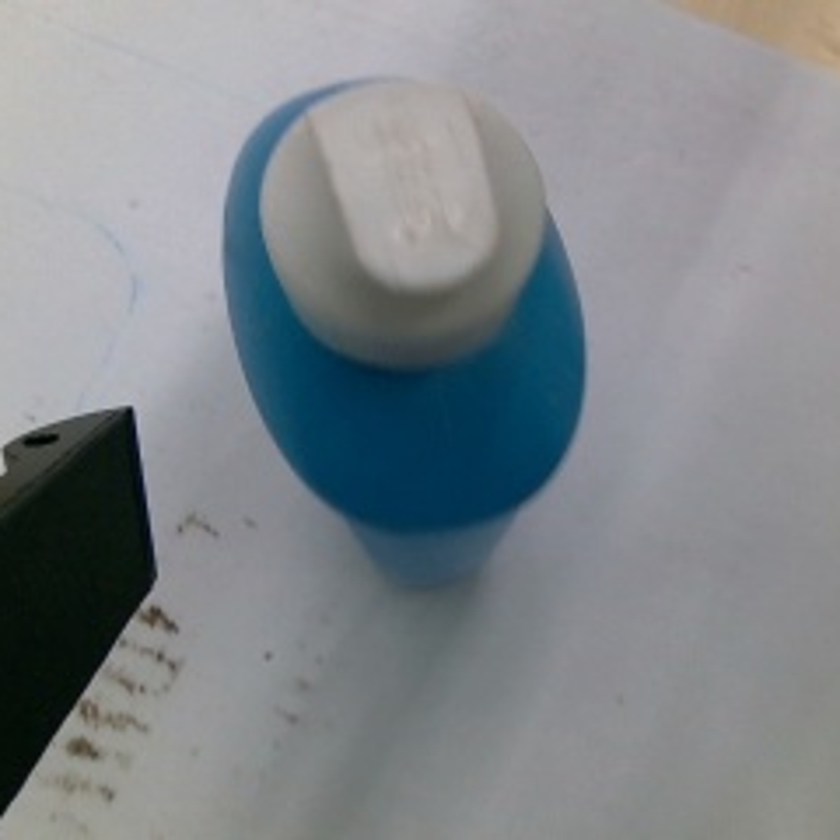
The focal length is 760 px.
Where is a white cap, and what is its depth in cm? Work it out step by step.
Position in the image: (400, 190)
Endpoints: (402, 82), (402, 365)
Size in the image = 365 - 82 = 283 px
True size ≈ 3.1 cm
Distance from the camera = focal length * true size / size in the image = 760 * 3.1 / 283 = 8.3 cm
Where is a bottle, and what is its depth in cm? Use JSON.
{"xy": [400, 299], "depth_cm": 7.6}
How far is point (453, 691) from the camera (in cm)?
25.1
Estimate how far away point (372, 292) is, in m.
0.076
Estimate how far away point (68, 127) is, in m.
0.293
